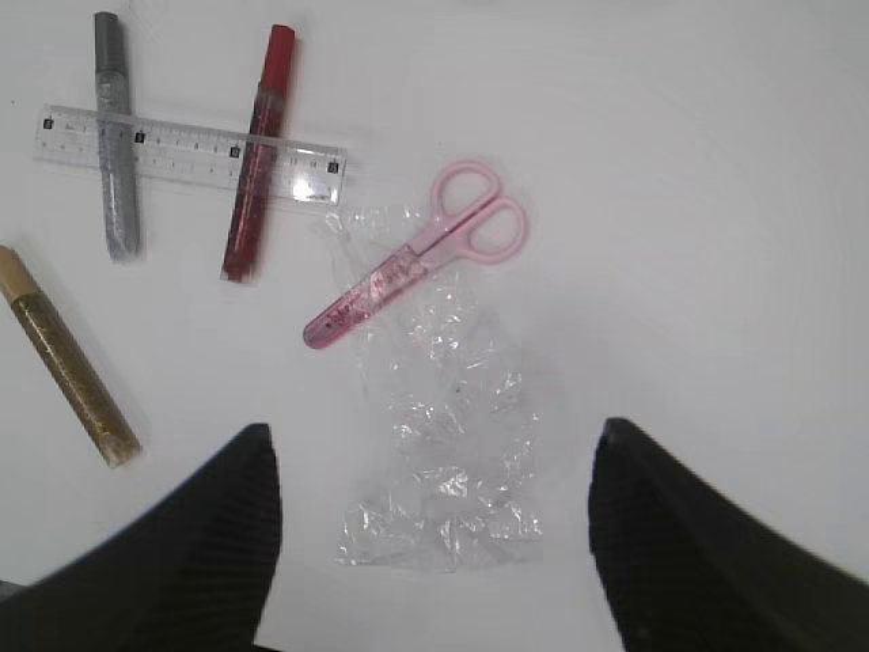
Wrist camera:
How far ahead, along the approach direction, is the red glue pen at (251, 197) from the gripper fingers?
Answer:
The red glue pen at (251, 197): 22.0cm.
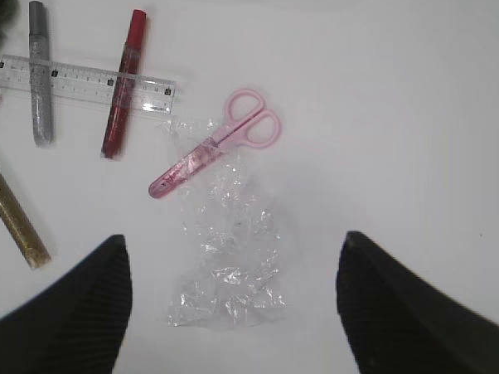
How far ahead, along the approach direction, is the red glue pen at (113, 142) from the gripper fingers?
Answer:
The red glue pen at (113, 142): 21.7cm.
